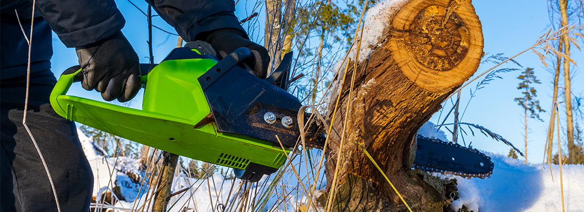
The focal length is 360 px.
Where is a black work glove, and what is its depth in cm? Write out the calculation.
Location: (110, 68)
Opposite edges: (92, 43), (132, 97)
Span in pixels = sqrt((132 - 92)^2 + (97 - 43)^2) = 67 px
Physical span: about 11.4 cm
Depth = focal length * physical span / span in pixels = 360 * 11.4 / 67 = 61.3 cm
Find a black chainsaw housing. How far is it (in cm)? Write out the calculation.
Location: (249, 102)
Opposite edges: (209, 70), (297, 138)
Span in pixels = sqrt((297 - 209)^2 + (138 - 70)^2) = 111 px
Physical span: about 18.6 cm
Depth = focal length * physical span / span in pixels = 360 * 18.6 / 111 = 60.3 cm
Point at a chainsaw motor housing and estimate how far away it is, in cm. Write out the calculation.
Location: (194, 104)
Opposite edges: (52, 92), (296, 123)
Span in pixels = sqrt((296 - 52)^2 + (123 - 92)^2) = 246 px
Physical span: about 41.7 cm
Depth = focal length * physical span / span in pixels = 360 * 41.7 / 246 = 61.0 cm
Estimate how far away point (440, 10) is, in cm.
57.1
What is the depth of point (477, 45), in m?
0.572
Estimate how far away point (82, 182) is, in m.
0.722
